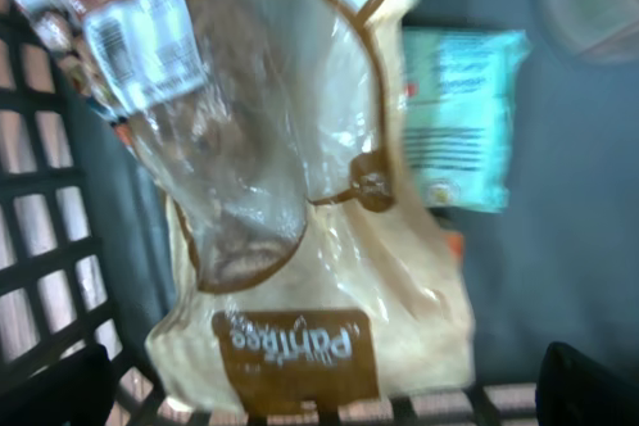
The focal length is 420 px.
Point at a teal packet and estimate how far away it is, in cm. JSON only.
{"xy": [463, 63], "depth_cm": 16.4}
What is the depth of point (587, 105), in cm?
18.8
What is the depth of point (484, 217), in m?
0.20
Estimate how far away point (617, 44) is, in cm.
15.7
